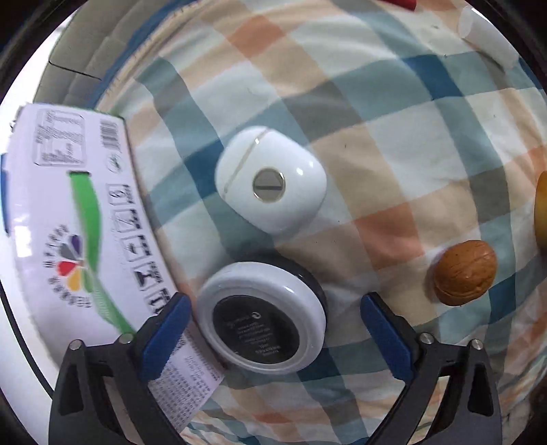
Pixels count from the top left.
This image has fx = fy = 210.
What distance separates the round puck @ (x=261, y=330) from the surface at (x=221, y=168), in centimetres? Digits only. 8.5
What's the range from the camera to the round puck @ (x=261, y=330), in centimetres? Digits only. 10.0
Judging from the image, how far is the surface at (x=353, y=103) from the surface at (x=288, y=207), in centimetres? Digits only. 6.5
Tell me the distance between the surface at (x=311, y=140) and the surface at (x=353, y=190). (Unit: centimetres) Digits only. 3.3
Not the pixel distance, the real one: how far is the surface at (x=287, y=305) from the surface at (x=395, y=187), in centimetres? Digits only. 7.7
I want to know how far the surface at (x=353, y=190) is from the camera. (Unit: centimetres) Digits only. 9.7
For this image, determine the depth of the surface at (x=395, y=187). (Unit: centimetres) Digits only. 9.0
